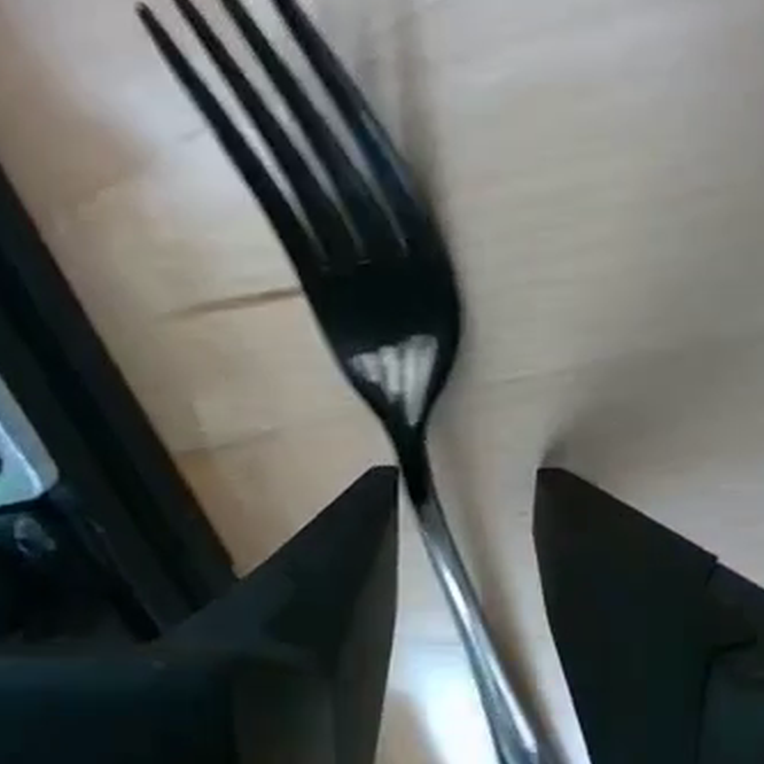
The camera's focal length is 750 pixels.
Q1. to reach the small dark metal fork at (356, 232) the gripper should move how much each direction in its frame
Answer in meters. A rough figure will do. Answer in JSON. Positive means right and down and forward.
A1. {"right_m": -0.02, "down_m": -0.04, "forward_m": 0.00}

